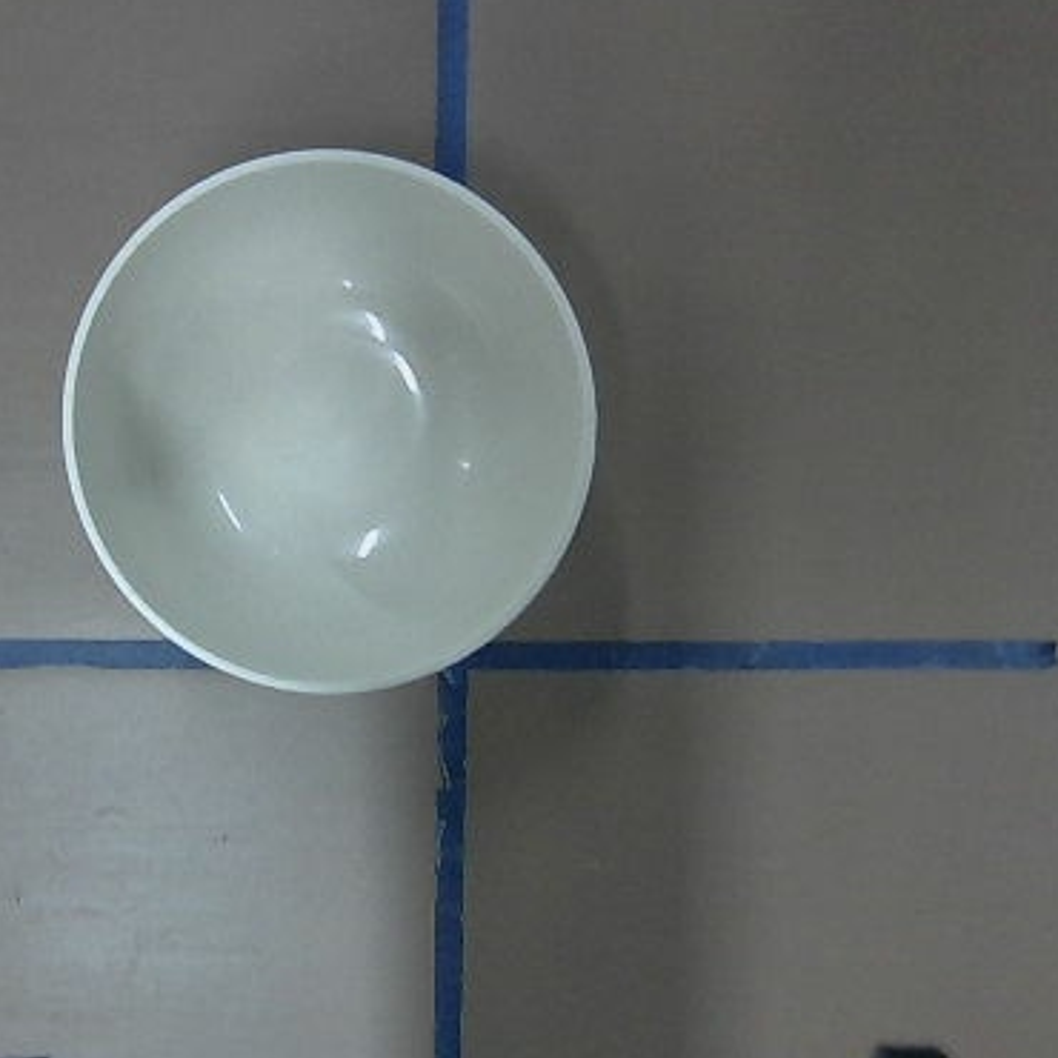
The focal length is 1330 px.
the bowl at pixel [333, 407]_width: 150 mm
